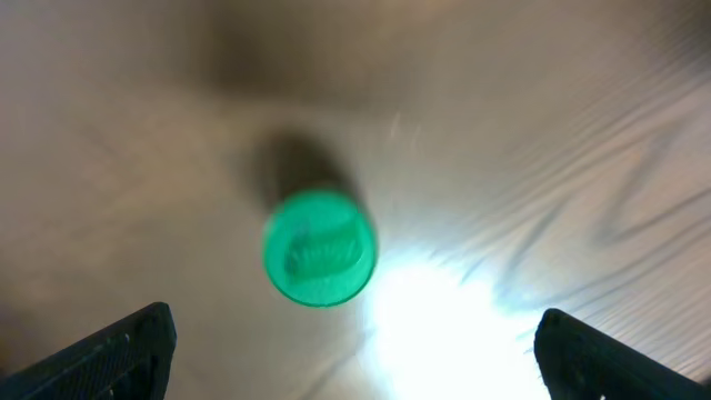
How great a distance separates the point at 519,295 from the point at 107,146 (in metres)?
0.35

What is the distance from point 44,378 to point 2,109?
32.5cm

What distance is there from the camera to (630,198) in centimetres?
29.4

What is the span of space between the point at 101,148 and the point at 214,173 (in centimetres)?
9.0

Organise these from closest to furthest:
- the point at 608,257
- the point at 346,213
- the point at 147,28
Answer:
the point at 346,213, the point at 147,28, the point at 608,257

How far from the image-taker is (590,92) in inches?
11.28

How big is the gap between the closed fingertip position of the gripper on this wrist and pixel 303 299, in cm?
12.1

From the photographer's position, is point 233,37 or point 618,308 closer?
point 233,37

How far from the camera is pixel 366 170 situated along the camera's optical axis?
0.942 feet

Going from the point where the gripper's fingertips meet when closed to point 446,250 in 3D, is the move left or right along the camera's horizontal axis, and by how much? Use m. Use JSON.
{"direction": "right", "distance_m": 0.072}

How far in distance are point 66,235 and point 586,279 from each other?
42.5 cm

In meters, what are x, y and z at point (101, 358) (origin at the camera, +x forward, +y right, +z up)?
(0.069, -0.049, -0.030)

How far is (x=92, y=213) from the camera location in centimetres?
28.3

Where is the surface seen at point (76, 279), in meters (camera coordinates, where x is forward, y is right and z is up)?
(0.287, -0.227, -0.063)

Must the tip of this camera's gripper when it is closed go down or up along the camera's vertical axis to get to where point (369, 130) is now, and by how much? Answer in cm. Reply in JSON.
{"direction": "up", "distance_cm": 8.9}

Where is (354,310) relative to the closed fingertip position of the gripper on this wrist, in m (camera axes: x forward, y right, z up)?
(0.200, -0.002, -0.056)

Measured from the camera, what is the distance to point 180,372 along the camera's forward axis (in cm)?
29.5

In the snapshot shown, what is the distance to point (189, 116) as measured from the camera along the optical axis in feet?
0.92

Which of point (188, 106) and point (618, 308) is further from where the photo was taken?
point (618, 308)

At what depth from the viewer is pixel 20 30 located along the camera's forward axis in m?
0.27

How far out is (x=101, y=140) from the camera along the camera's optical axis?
279mm

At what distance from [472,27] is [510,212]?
0.491 ft

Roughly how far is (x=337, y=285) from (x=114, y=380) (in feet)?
0.47

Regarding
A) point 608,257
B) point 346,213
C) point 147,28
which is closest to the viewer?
point 346,213

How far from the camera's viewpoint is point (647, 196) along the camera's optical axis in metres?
0.29

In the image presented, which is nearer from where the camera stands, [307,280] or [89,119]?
[307,280]

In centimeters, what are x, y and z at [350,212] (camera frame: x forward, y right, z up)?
(20.7, -0.5, -0.7)
